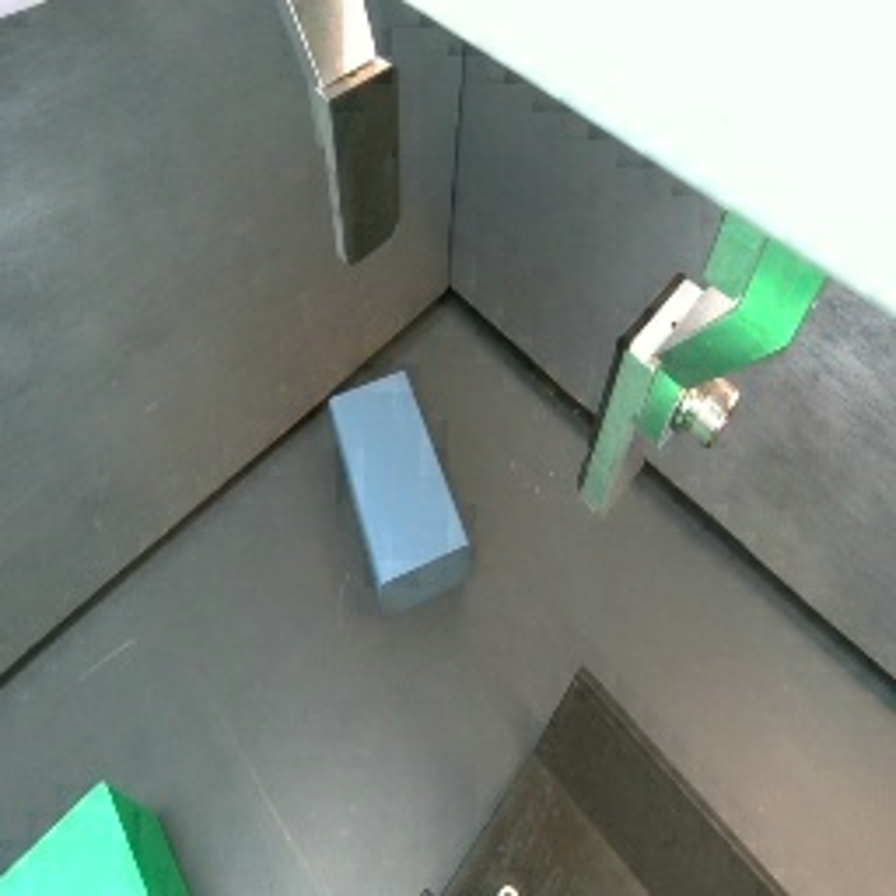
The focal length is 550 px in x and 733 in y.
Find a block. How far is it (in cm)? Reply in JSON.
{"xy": [414, 537], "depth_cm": 28.6}
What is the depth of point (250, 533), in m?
0.323
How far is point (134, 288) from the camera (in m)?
0.300
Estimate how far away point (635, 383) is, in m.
0.108
